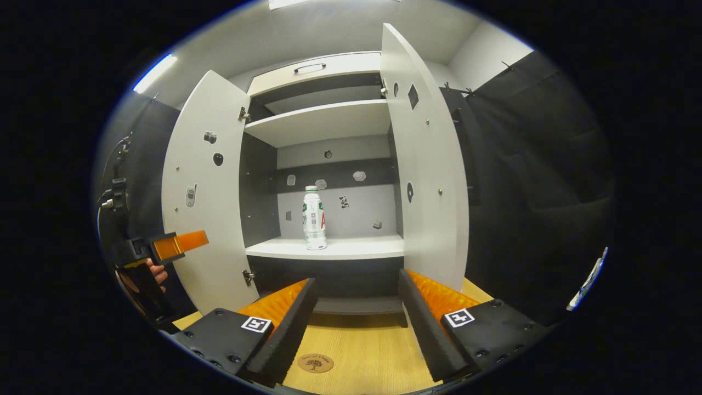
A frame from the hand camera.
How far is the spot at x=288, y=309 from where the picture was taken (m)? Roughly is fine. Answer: 0.09 m.
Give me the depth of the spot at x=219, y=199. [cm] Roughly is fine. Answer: 38 cm.
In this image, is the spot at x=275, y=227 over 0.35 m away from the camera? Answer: Yes.
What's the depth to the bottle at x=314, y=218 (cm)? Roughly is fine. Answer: 55 cm.
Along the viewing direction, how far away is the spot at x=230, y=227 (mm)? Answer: 422 mm.
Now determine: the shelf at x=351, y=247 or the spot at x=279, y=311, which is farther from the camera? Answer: The shelf at x=351, y=247.
